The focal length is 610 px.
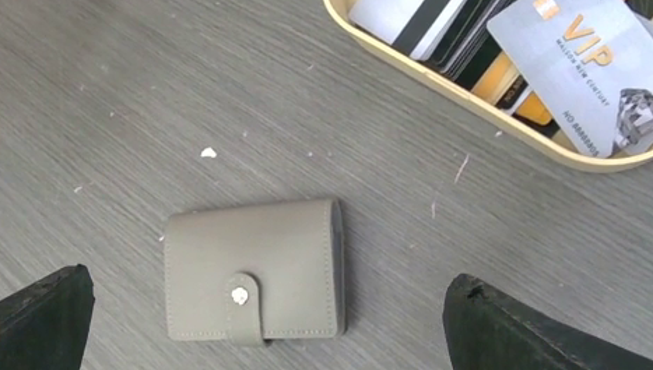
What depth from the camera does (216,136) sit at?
375 mm

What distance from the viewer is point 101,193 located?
401mm

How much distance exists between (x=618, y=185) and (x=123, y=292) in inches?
11.56

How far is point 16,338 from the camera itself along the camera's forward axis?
0.103m

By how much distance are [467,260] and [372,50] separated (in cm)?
12.1

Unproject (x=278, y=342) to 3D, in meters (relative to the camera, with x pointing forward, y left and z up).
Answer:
(0.346, 0.028, -0.092)

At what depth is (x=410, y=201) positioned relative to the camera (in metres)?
0.330

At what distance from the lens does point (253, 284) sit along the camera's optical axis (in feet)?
1.060

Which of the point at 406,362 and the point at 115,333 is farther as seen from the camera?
the point at 115,333

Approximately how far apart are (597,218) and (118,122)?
295 millimetres

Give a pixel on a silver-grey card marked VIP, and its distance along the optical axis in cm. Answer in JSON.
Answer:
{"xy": [586, 53], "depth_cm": 29.4}

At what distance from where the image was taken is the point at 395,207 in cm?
33.3

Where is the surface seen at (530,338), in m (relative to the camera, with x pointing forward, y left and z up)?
(0.103, -0.034, -0.026)

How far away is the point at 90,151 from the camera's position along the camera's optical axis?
1.337ft

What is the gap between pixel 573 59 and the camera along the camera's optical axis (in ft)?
0.967

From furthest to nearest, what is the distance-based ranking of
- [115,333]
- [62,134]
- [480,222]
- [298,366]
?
1. [62,134]
2. [115,333]
3. [298,366]
4. [480,222]

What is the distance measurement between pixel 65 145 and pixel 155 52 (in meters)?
0.096

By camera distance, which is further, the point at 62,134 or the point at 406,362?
the point at 62,134
